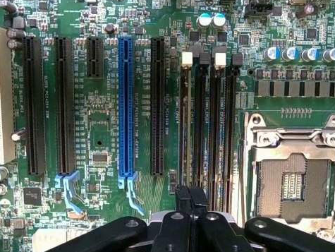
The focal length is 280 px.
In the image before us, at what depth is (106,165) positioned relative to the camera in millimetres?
193

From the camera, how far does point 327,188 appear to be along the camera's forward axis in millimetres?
198

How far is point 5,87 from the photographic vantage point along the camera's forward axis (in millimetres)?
175

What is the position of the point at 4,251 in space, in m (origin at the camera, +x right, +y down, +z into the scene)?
(-0.117, 0.089, 0.200)

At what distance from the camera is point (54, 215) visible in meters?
0.20

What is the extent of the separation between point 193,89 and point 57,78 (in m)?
0.09

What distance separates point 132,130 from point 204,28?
3.28 inches

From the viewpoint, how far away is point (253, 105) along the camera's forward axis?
190 mm

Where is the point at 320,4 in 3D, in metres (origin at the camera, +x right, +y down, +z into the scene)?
(0.103, -0.082, 0.182)

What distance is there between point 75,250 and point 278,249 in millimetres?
67

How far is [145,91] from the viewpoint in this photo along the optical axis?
0.613 feet

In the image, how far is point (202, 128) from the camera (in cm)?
18.9

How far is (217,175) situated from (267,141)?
41 millimetres

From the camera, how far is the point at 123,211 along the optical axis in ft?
0.65

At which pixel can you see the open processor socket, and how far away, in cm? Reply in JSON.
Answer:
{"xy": [294, 184], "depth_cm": 19.6}
